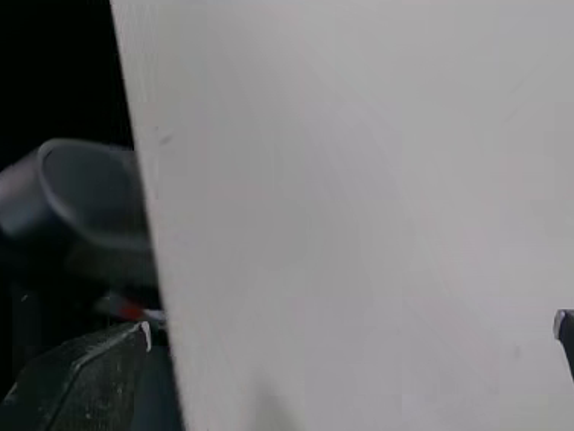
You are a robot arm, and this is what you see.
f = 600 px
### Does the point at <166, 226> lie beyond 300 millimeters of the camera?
no

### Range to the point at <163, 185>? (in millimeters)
196 millimeters

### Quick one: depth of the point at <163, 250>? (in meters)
0.179 meters

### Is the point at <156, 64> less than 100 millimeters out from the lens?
no

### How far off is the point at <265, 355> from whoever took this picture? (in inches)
5.8 inches

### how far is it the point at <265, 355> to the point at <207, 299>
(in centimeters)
2.6 centimeters

